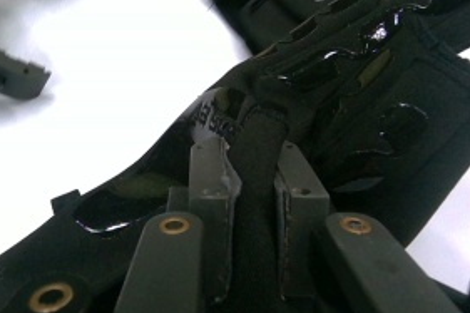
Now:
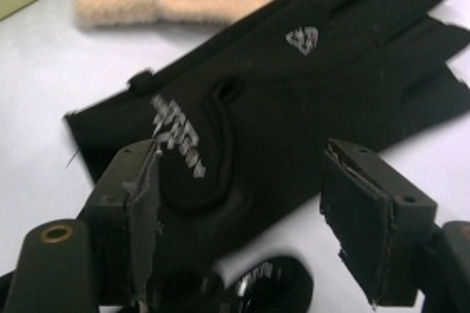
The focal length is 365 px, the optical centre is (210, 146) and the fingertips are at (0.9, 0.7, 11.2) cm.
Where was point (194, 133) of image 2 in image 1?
out of view
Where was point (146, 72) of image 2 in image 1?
out of view
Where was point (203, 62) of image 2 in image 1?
out of view
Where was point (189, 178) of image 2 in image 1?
[311, 2]
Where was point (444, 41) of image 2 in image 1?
out of view
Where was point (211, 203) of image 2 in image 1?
[327, 12]
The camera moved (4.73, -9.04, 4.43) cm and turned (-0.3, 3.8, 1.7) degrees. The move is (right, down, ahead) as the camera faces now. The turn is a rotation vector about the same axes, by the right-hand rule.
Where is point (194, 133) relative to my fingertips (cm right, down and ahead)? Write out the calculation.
Same point in image 1: out of view, so can't triangulate
Estimated depth ≈ 15.4 cm
Right of the camera = (x - centre x) × depth / focal length = (194 - 210) × 15.4 / 365 = -0.7 cm
Down from the camera = (y - centre y) × depth / focal length = (133 - 146) × 15.4 / 365 = -0.5 cm
From the fingertips = (right, down, depth) - fingertips = (-0.7, -0.5, 15.4) - (0.9, 0.7, 11.2) = (-1.6, -1.2, 4.2) cm
If I closed now, would that point be between the fingertips? no
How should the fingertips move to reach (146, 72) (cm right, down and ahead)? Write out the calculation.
Same point in image 1: out of view, so can't triangulate
Estimated depth ≈ 18.0 cm
Right of the camera = (x - centre x) × depth / focal length = (146 - 210) × 18.0 / 365 = -3.2 cm
Down from the camera = (y - centre y) × depth / focal length = (72 - 146) × 18.0 / 365 = -3.6 cm
From the fingertips = (right, down, depth) - fingertips = (-3.2, -3.6, 18.0) - (0.9, 0.7, 11.2) = (-4.1, -4.3, 6.8) cm
If I closed now, would that point be between the fingertips? no
